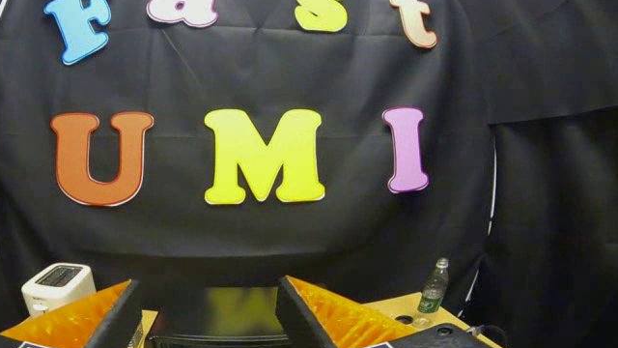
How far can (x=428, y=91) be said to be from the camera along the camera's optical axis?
3.197ft

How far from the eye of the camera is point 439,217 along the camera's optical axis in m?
1.018

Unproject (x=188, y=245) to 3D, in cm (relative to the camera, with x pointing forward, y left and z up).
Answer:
(76.0, 31.0, -22.3)

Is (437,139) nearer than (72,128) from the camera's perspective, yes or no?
No

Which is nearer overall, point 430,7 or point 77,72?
point 77,72

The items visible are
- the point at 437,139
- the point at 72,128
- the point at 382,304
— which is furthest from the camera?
the point at 437,139

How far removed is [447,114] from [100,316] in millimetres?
1141

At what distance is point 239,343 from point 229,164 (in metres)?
0.535

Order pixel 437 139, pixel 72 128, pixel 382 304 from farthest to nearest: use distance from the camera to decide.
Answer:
1. pixel 437 139
2. pixel 382 304
3. pixel 72 128

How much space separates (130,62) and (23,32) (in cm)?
43.9

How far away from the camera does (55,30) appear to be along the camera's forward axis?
631 mm

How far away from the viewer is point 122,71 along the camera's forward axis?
717 mm

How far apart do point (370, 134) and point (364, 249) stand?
0.395m

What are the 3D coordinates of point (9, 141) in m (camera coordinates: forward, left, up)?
(0.552, 0.824, 0.088)

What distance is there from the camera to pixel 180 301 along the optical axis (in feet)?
1.638

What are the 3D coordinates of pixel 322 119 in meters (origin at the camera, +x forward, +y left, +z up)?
(0.894, -0.042, 0.178)

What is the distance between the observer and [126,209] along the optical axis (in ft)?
2.332

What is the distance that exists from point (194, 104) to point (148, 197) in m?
0.318

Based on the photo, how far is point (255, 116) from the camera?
0.841 metres

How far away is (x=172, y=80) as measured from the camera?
0.764m

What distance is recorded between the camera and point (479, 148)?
1029mm

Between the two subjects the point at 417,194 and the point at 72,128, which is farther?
the point at 417,194

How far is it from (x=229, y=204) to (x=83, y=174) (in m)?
0.419
